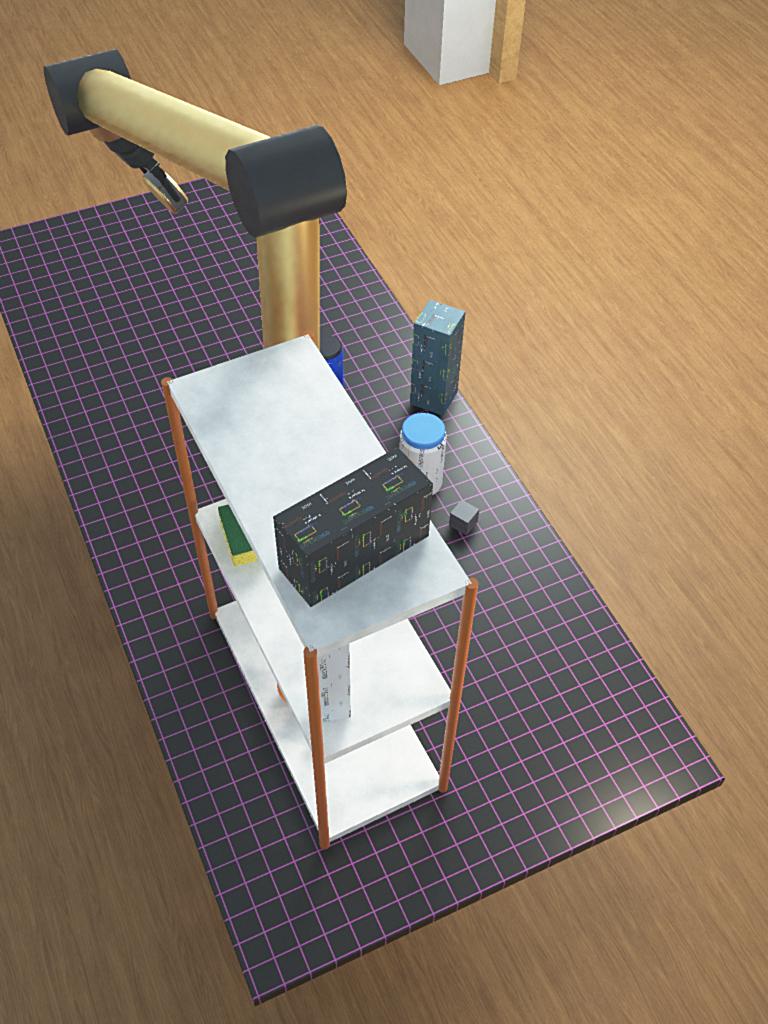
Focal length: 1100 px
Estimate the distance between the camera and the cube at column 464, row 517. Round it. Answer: 1.9m
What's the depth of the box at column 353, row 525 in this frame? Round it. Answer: 1.1m
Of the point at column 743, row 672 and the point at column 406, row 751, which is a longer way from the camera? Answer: The point at column 743, row 672
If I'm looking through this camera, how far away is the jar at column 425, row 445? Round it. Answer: 1.9m
